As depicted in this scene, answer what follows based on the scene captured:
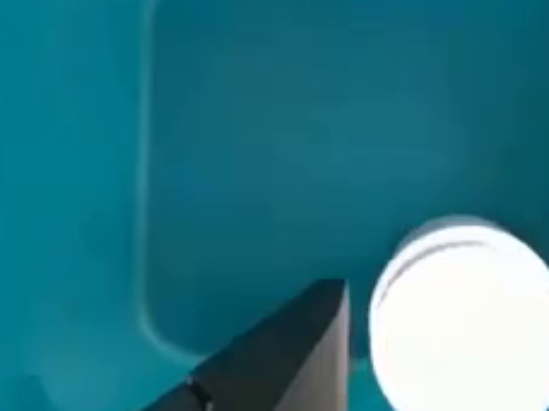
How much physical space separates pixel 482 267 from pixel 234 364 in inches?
2.62

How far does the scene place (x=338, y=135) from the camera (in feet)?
0.70

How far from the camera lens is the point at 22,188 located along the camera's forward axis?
0.559 ft

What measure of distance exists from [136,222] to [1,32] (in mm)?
73

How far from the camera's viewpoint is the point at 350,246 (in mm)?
213

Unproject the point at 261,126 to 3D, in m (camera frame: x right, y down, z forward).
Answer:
(-0.003, -0.022, 0.218)

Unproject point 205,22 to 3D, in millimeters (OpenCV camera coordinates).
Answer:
(-18, -50, 220)

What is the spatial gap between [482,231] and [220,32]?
0.346 feet

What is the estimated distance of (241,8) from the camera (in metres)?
0.22

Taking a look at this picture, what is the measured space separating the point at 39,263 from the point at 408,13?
11.1 cm

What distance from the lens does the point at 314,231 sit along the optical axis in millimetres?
215

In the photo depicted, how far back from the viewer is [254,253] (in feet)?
0.72

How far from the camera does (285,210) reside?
8.52 inches

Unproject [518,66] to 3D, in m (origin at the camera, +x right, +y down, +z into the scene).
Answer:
(0.066, -0.038, 0.203)

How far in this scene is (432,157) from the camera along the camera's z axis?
20.8 centimetres

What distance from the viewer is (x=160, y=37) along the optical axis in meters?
0.22

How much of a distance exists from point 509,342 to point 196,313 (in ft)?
0.35
